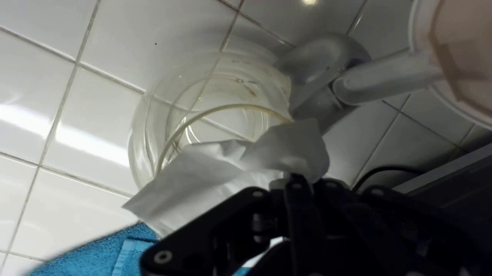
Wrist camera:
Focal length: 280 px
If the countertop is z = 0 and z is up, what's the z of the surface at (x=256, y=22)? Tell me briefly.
The surface at (x=256, y=22) is 0 mm above the countertop.
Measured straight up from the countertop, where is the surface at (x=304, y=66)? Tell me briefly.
Measured up from the countertop, the surface at (x=304, y=66) is at 17 mm.
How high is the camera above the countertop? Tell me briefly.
The lens's height over the countertop is 295 mm.
